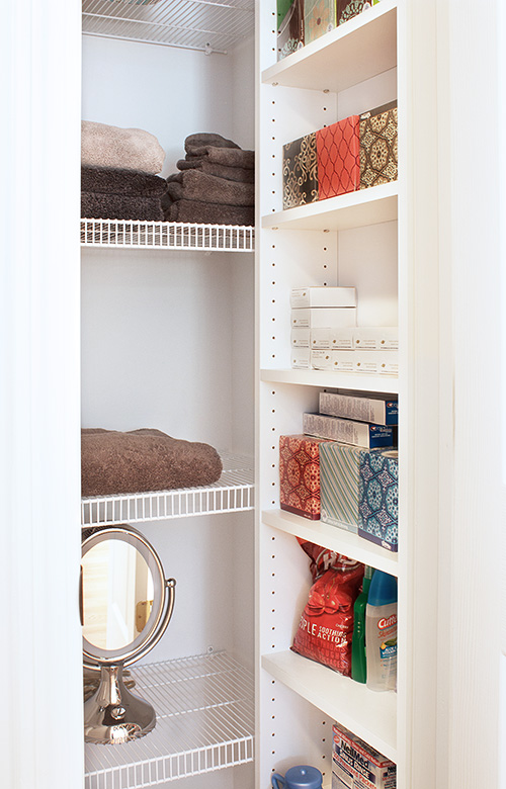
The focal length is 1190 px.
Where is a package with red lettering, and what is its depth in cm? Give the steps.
Position in the image: (330, 616)
Opposite edges: (321, 663), (343, 556)
Span in pixels = sqrt((343 - 321)^2 + (663 - 556)^2) = 109 px
Actual span ≈ 16.5 cm
Depth = focal length * actual span / span in pixels = 1190 * 16.5 / 109 = 180.1 cm
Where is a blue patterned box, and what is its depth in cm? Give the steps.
Position in the image: (380, 498)
Opposite edges: (377, 452), (382, 546)
Span in pixels = sqrt((382 - 377)^2 + (546 - 452)^2) = 94 px
Actual span ≈ 13.0 cm
Depth = focal length * actual span / span in pixels = 1190 * 13.0 / 94 = 164.6 cm
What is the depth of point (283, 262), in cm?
184.9
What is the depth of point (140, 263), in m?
2.054
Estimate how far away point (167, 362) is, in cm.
209.0
